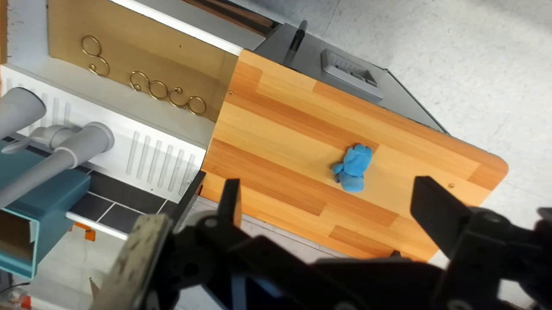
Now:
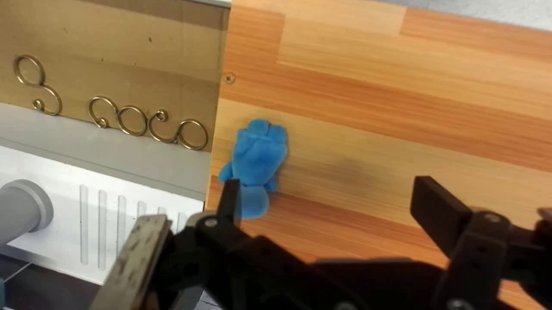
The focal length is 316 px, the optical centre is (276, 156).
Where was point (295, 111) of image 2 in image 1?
[261, 114]
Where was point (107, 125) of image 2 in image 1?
[139, 89]
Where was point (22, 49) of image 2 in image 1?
[88, 31]
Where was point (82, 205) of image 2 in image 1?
[133, 141]
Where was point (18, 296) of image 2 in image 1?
[90, 186]
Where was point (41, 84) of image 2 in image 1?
[97, 55]
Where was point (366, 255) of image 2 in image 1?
[284, 187]
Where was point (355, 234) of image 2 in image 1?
[280, 176]
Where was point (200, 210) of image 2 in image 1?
[203, 154]
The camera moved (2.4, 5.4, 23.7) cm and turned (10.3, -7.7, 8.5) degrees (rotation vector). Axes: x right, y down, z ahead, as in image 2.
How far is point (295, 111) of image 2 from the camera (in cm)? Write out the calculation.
Match in image 1: (261, 114)
Lens distortion: small
Corrected for the turn = (261, 114) rotated by (-10.3, 7.7, -8.5) degrees = (302, 170)
Shift in y = 170 − 111 = 59 px
Pixels from centre = 170 − 156 = 14 px
Depth = (focal length × move down − pixels from centre × move ahead) ÷ shift = (316 × 5.4 − 14 × 23.7) ÷ 59 = (1706.4 − 331.8) ÷ 59 = 1374.6 ÷ 59 = 23.3 cm
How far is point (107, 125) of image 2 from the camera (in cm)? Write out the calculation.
Match in image 1: (139, 89)
Lens distortion: small
Corrected for the turn = (139, 89) rotated by (-10.3, 7.7, -8.5) degrees = (185, 165)
Shift in x = 185 − 107 = 78 px
Pixels from centre = 185 − 276 = -91 px
Depth = (focal length × move right − pixels from centre × move ahead) ÷ shift = (316 × 2.4 − (-91) × 23.7) ÷ 78 = (758.4 − (-2156.7)) ÷ 78 = 2915.1 ÷ 78 = 37.4 cm
